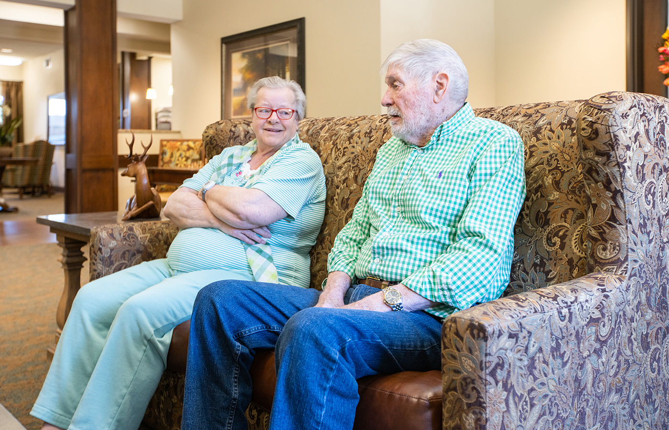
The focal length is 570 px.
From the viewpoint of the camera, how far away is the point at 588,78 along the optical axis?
410 centimetres

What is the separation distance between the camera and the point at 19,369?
253 cm

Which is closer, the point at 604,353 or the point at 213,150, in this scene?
the point at 604,353

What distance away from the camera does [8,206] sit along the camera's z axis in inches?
332

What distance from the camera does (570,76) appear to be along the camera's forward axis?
13.8 feet

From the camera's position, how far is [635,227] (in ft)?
4.18

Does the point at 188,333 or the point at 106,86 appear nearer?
the point at 188,333

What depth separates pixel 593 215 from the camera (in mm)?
1321

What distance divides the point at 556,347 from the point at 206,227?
125 centimetres

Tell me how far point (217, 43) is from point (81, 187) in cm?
204

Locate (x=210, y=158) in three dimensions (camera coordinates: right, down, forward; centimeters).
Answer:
(-55, -25, 254)

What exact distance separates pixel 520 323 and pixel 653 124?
2.12 ft

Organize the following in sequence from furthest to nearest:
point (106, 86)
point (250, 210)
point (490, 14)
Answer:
1. point (106, 86)
2. point (490, 14)
3. point (250, 210)

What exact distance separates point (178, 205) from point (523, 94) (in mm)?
3400

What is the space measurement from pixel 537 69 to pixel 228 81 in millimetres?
3076

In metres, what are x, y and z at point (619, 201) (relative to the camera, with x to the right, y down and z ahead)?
(0.63, -0.03, 1.27)

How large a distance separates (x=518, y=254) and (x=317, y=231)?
2.50 feet

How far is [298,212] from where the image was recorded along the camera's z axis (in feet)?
6.33

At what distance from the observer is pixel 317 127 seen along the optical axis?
223 cm

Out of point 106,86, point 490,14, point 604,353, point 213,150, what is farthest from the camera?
point 106,86

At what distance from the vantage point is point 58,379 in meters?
1.70

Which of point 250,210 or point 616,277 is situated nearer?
point 616,277

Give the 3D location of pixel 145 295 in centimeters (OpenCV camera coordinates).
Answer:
(-54, 23, 164)
